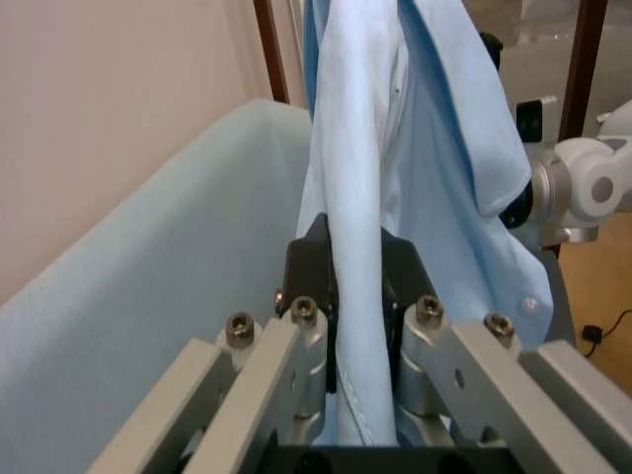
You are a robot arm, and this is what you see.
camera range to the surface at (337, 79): 12.0 centimeters
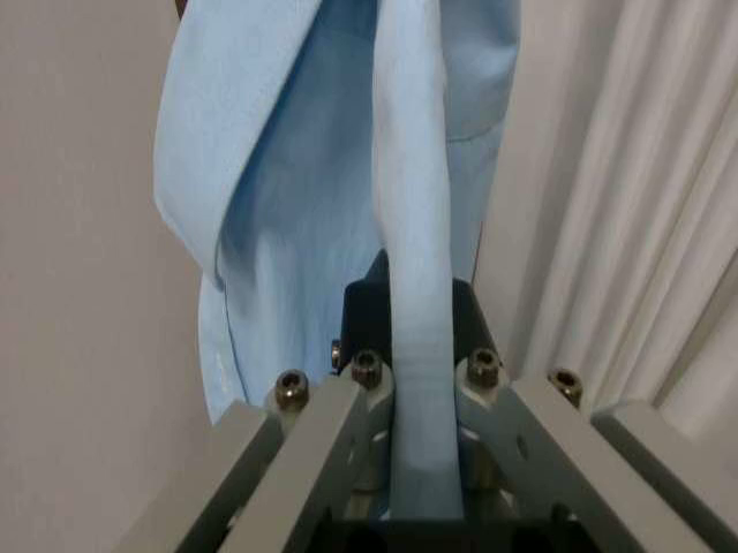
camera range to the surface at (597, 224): 41.6 centimeters
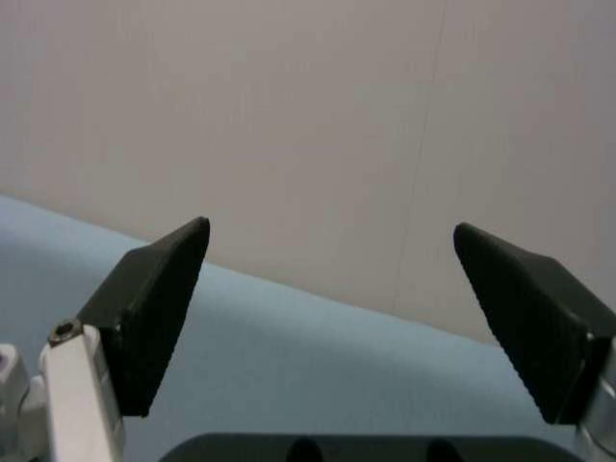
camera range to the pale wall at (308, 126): 53.5 centimeters
